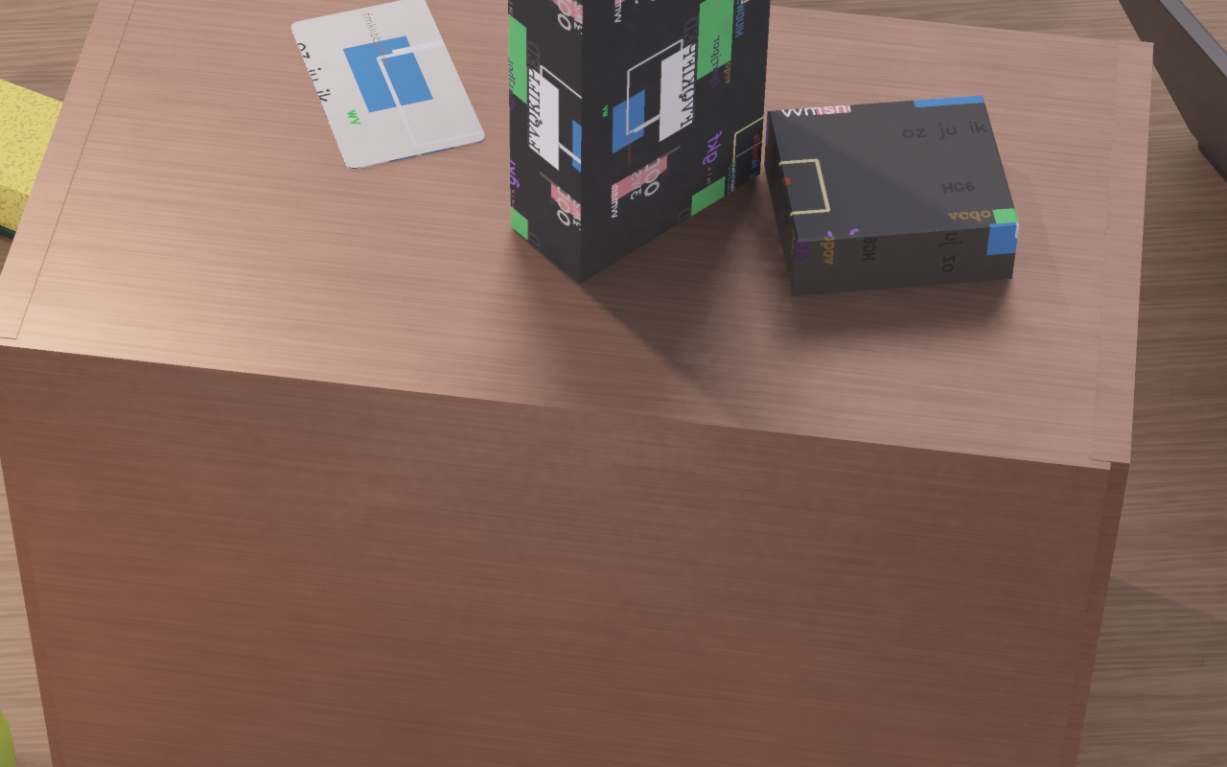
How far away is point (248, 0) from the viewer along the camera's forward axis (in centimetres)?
139.6

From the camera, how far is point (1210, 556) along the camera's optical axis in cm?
161.6

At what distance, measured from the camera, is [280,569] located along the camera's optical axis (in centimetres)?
133.9

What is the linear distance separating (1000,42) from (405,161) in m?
0.238

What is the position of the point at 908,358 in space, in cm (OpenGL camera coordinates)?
(10.5, 0.9, -127.0)

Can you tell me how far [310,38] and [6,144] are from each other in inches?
15.56

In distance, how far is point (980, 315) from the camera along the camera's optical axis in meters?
1.285

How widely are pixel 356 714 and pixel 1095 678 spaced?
0.355m

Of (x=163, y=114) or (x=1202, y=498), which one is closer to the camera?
(x=163, y=114)

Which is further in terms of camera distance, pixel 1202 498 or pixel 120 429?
pixel 1202 498

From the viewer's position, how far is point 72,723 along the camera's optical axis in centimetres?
142.9

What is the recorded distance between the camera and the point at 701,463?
49.70 inches

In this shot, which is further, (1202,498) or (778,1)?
(778,1)

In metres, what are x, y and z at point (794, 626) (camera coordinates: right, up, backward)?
(0.067, -0.090, -1.321)

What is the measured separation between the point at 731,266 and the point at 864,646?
5.94 inches

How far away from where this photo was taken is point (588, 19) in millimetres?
1201

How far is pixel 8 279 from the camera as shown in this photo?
1.290 metres

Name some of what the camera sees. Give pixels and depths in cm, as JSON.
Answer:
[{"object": "card", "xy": [386, 83], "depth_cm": 136.3}]
